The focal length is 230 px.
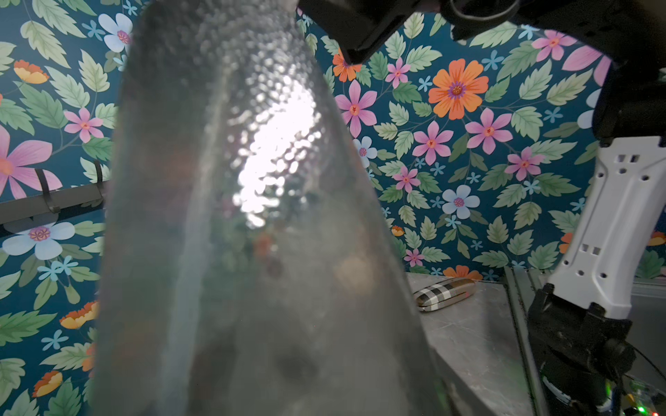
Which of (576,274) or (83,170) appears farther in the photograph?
(83,170)

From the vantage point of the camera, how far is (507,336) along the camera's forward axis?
0.449m

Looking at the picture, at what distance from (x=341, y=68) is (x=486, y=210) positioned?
0.512 metres

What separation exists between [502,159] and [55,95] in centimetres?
91.7

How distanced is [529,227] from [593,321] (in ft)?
1.168

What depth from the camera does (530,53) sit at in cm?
45.0

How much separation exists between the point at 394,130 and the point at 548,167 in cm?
34.0

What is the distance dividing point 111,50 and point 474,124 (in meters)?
0.807

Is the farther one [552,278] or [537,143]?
[537,143]

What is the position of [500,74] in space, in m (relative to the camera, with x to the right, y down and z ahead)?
(0.373, -0.264, 0.482)

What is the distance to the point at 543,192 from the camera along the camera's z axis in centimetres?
51.7

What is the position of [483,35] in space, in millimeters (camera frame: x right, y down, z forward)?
(330, -332, 471)

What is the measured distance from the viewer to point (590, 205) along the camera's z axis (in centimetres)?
26.5

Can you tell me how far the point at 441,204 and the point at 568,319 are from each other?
1.209 feet

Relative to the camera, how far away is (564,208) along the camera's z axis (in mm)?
508

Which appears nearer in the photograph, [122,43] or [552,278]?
[552,278]

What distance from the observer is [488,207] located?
0.577 meters

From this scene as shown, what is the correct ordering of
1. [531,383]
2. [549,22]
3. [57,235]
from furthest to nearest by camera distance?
[57,235] > [531,383] > [549,22]

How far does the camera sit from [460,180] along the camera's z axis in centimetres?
58.5

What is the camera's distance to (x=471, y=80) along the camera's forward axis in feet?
1.666

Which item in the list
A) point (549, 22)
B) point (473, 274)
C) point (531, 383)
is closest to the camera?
point (549, 22)

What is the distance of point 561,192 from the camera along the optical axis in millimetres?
502

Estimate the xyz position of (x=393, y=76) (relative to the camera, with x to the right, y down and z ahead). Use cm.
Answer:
(17.7, -30.9, 57.5)
